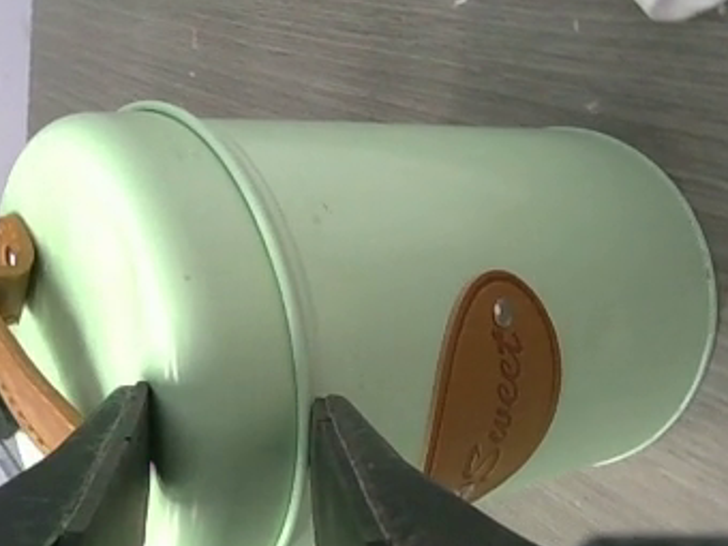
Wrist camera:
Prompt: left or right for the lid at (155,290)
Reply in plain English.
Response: Left, I think.

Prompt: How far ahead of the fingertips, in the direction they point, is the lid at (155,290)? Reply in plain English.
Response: 12 millimetres forward.

